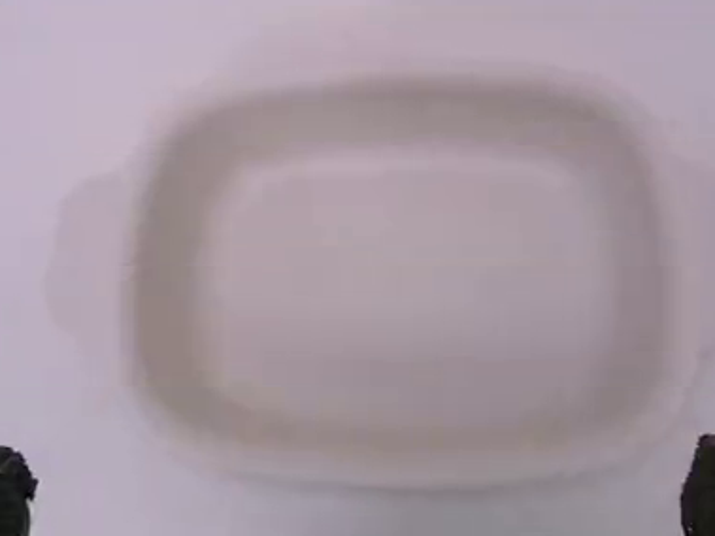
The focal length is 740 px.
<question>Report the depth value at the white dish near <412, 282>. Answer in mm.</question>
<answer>280 mm</answer>
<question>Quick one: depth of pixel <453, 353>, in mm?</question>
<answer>270 mm</answer>
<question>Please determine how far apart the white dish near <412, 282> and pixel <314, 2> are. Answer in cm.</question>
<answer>13.7 cm</answer>
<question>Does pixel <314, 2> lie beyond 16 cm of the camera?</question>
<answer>yes</answer>
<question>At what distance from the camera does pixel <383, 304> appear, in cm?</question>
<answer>27.8 cm</answer>
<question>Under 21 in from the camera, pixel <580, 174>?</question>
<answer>yes</answer>
